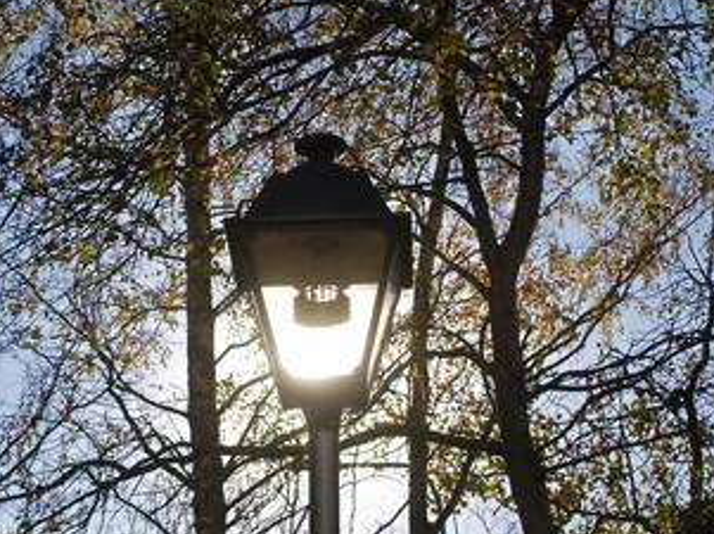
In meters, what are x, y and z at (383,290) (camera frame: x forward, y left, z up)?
(4.72, -0.07, -0.06)

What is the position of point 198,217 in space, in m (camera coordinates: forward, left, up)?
(11.13, 0.98, 0.31)

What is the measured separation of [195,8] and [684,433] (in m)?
5.27

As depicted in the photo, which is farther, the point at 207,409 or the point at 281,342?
the point at 207,409

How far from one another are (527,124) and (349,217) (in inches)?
232

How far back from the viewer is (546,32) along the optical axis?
10.2 meters

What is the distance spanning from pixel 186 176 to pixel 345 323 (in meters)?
5.37

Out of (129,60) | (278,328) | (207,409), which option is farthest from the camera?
(207,409)

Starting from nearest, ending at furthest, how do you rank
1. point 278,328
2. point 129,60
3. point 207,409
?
point 278,328 < point 129,60 < point 207,409

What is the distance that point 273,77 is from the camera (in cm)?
1014

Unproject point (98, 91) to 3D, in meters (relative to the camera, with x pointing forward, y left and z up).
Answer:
(10.01, 1.44, 0.98)

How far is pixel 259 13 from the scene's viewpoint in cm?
1007

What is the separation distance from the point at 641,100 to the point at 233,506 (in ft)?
13.7

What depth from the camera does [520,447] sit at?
10336 mm

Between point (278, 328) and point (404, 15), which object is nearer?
point (278, 328)

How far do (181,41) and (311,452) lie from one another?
543 cm

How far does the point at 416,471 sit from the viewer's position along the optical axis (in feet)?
45.9

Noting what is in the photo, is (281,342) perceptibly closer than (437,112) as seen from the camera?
Yes

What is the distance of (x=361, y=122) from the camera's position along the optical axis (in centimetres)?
1176

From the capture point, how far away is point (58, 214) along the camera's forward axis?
378 inches

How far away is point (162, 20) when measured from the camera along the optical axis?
10118 millimetres

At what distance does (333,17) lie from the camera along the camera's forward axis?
418 inches

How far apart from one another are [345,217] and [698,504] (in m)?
7.00
